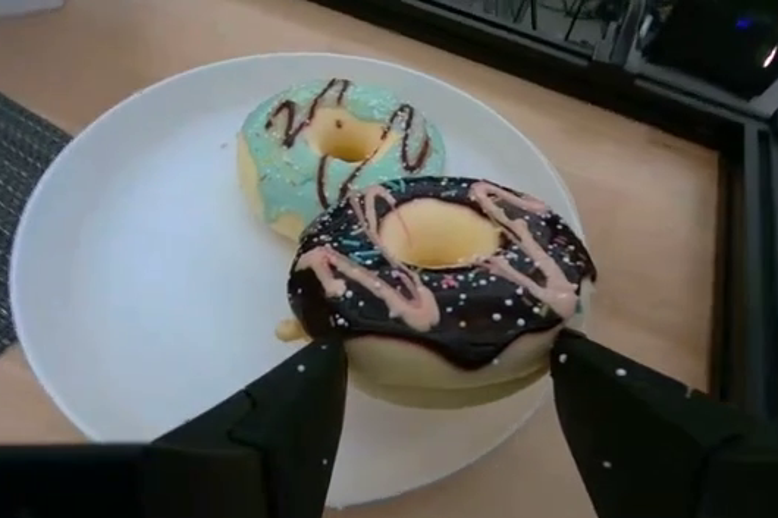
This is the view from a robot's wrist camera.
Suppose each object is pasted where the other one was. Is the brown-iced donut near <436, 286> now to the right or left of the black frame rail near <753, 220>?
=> right
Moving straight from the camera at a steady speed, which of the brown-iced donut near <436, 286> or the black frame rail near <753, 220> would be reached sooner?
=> the brown-iced donut
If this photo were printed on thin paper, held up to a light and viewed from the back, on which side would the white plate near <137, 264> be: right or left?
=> right
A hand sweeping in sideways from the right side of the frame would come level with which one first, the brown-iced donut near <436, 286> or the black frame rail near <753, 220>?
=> the black frame rail
